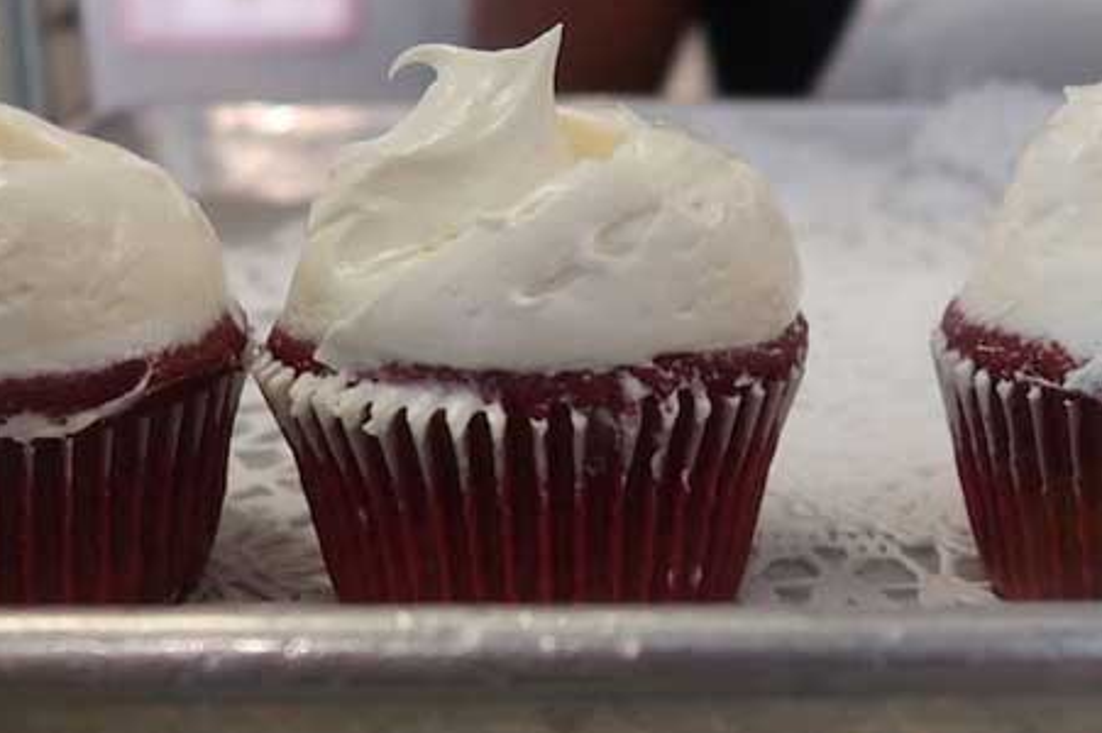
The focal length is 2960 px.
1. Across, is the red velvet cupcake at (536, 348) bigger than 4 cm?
Yes
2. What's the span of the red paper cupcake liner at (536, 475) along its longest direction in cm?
6.8
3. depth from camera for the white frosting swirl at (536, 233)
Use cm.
41.4
